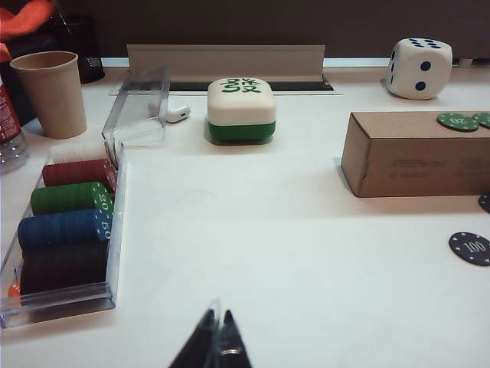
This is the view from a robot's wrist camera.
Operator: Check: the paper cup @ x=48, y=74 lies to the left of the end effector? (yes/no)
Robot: yes
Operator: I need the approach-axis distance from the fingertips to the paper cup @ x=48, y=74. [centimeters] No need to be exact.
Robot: ~35 centimeters
